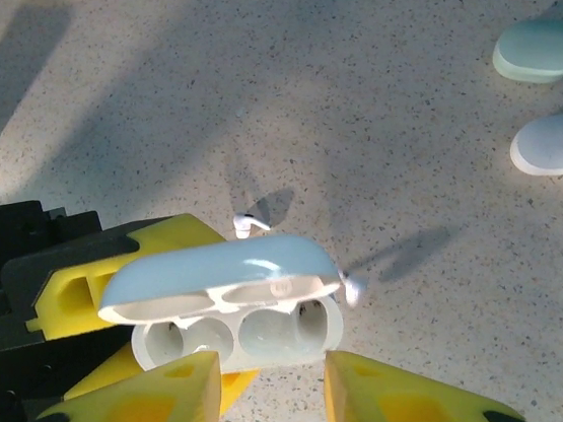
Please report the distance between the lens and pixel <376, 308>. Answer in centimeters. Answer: 31 cm
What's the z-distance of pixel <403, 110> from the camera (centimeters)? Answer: 34 cm
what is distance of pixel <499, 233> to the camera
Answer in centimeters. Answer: 31 cm
